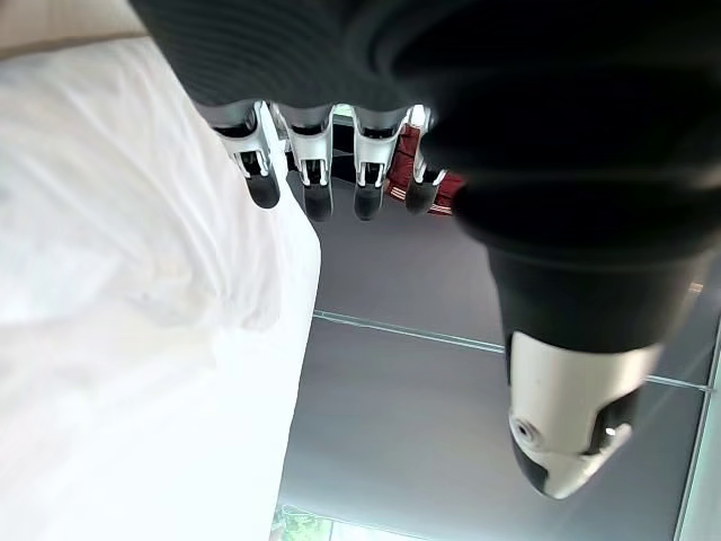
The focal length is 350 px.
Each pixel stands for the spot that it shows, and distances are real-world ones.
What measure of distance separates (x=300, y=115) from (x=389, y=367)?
1382mm

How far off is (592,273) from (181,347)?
1.361ft

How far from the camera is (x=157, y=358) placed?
1.154 ft

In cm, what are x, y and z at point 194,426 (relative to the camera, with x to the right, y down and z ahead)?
(-22.0, 17.2, 44.7)

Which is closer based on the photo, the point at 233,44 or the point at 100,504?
the point at 233,44

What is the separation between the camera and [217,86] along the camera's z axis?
3.17 inches

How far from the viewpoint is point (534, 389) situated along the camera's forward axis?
8.7cm

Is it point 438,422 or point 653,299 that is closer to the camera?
point 653,299

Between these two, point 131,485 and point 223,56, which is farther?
point 131,485

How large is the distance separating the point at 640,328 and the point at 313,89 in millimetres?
80

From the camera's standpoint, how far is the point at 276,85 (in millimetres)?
76

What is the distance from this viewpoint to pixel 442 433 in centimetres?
142.4

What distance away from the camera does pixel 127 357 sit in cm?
30.9

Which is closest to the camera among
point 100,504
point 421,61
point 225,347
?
point 421,61

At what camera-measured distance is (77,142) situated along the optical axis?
23.9 cm

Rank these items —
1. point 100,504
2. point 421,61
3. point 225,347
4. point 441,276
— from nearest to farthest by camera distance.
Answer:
point 421,61, point 100,504, point 225,347, point 441,276

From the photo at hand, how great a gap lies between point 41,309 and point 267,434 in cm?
58.4

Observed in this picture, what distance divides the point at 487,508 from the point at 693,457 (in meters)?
0.816

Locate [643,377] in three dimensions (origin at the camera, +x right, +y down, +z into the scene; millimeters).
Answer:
(59, 18, 76)

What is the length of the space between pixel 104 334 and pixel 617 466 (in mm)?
1743

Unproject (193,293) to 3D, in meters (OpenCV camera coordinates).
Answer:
(-0.195, 0.003, 0.393)

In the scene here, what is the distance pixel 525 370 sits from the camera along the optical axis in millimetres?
86

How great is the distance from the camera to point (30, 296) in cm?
21.6
